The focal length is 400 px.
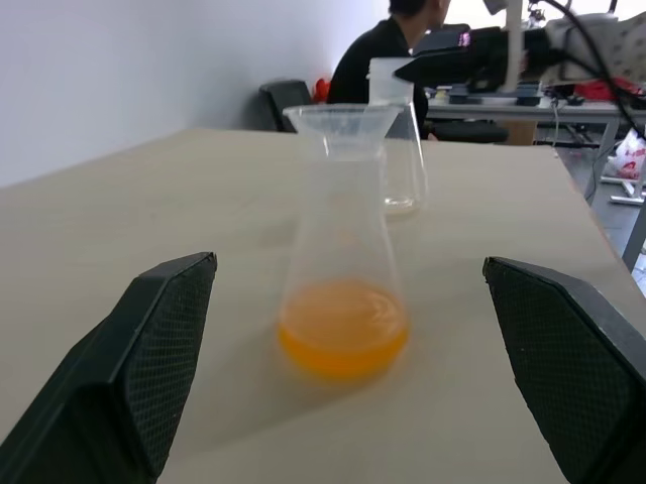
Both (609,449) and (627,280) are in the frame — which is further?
(627,280)

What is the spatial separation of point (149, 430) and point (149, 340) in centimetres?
1.5

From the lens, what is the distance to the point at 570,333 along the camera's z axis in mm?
68

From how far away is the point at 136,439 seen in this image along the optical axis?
61 millimetres

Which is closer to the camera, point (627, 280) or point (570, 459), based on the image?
point (570, 459)

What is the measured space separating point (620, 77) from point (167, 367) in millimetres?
429

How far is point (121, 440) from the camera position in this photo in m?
0.060

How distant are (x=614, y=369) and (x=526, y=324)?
0.075 ft

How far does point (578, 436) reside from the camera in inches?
2.60

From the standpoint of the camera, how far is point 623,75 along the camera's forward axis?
0.339 metres

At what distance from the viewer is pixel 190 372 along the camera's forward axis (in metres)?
0.082

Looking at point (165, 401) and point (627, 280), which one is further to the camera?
point (627, 280)

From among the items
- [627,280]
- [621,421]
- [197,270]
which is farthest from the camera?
[627,280]

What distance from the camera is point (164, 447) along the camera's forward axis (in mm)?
70

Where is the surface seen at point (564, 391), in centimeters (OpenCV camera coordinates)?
(4.3, 2.6, 6.9)

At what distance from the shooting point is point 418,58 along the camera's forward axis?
1.157 feet

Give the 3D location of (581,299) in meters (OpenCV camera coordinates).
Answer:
(0.046, 0.010, 0.070)

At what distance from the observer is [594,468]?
2.47 inches

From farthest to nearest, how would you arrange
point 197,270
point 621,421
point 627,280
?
1. point 627,280
2. point 197,270
3. point 621,421

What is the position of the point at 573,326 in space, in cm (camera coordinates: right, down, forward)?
(4.3, 1.4, 6.7)

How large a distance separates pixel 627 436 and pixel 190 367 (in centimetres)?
7.6

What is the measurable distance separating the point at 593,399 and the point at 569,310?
0.049 ft
